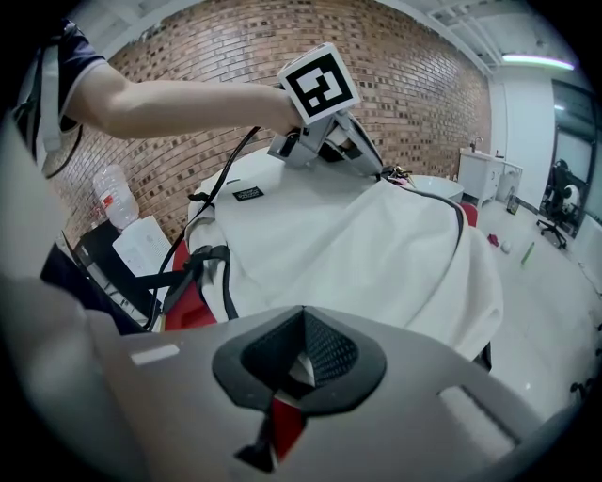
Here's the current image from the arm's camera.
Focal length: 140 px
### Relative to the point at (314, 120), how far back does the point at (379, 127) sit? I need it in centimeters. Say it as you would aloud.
Eighty centimetres.

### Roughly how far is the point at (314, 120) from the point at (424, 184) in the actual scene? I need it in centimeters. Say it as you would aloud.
One hundred sixty-three centimetres.

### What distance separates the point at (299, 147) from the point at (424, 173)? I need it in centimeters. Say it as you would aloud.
One hundred eighty-nine centimetres.

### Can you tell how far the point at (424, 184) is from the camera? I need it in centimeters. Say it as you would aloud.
One hundred fourteen centimetres.

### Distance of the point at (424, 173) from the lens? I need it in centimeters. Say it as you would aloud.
One hundred twenty-eight centimetres.

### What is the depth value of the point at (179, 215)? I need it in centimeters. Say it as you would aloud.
Ninety-three centimetres.

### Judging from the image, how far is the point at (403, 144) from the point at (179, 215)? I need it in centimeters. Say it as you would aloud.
Two hundred nine centimetres.

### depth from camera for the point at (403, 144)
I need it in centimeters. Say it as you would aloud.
One hundred five centimetres.

